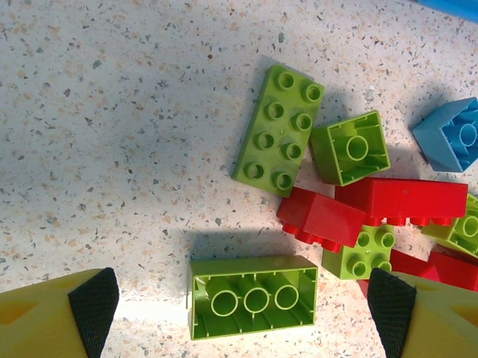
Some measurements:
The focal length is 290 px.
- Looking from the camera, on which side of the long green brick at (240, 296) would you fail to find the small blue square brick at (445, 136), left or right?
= left
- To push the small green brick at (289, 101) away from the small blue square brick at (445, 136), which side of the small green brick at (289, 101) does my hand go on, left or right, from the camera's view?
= right
